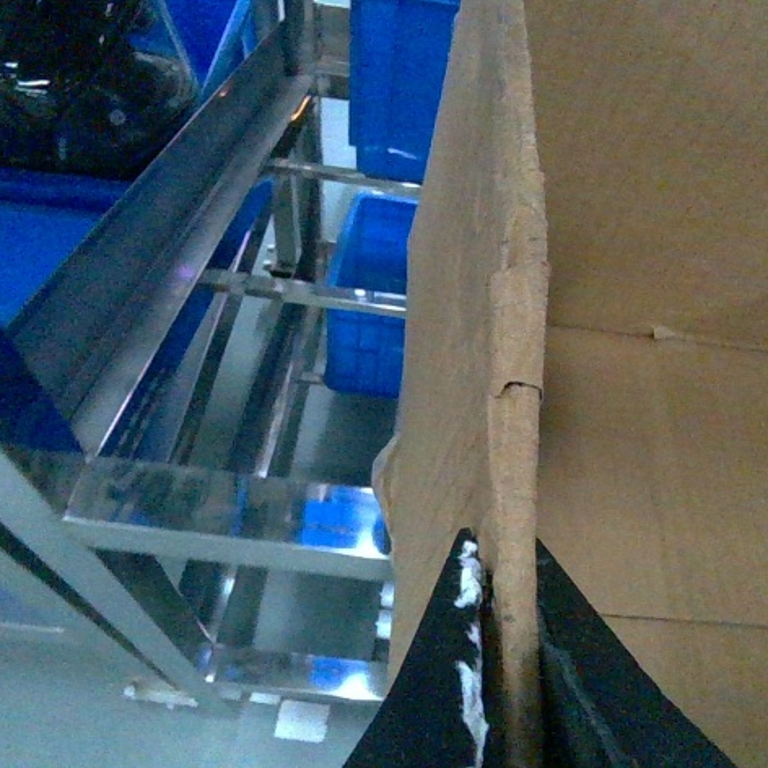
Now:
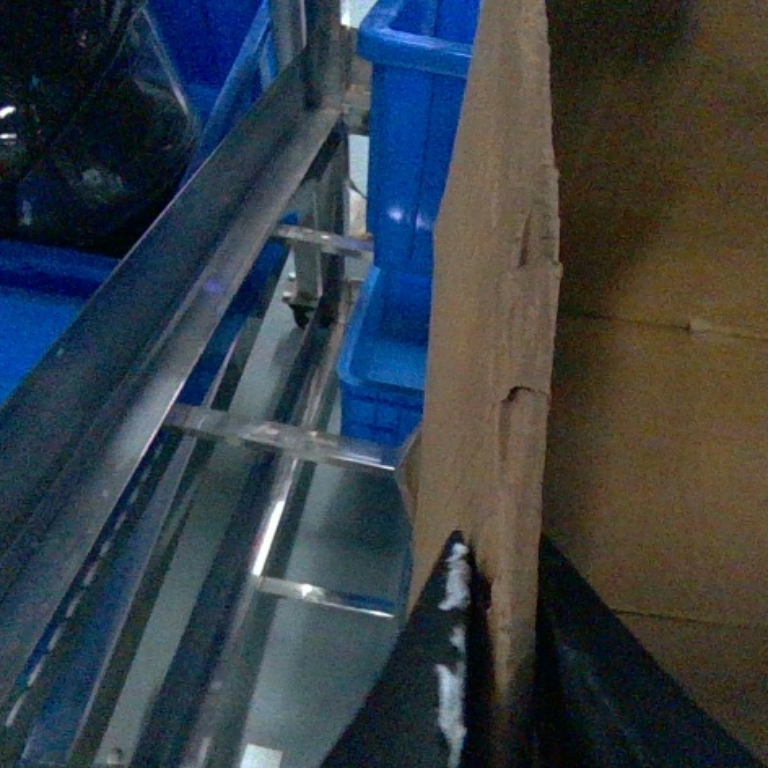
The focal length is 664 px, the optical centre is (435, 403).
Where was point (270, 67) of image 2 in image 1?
[251, 39]
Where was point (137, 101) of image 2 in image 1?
[146, 58]
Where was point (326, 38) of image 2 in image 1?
[300, 15]
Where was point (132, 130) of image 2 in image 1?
[143, 83]
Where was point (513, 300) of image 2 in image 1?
moved
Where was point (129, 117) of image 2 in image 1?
[140, 72]
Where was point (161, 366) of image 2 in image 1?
[188, 240]
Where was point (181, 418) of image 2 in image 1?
[207, 275]
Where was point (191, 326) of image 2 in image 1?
[207, 216]
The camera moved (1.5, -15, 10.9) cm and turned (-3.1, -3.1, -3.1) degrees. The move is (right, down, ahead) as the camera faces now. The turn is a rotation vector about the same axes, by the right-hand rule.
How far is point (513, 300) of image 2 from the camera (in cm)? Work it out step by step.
In image 1: it moved, so can't triangulate
Estimated depth ~ 8.3 cm
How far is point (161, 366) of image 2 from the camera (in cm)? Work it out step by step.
In image 1: (188, 240)
Lens distortion: small
With the camera's turn undone = (188, 240) rotated by (3.1, 3.1, 3.1) degrees = (235, 193)
Disparity in y = 193 - 366 = -173 px
Pixels from centre = 193 - 403 = -210 px
Depth = (focal length * move down - pixels from centre * move ahead) / disparity = (664 * (-15) - (-210) * 10.9) / (-173) = (-9960 - (-2289)) / (-173) = -7671 / (-173) = 44.3 cm
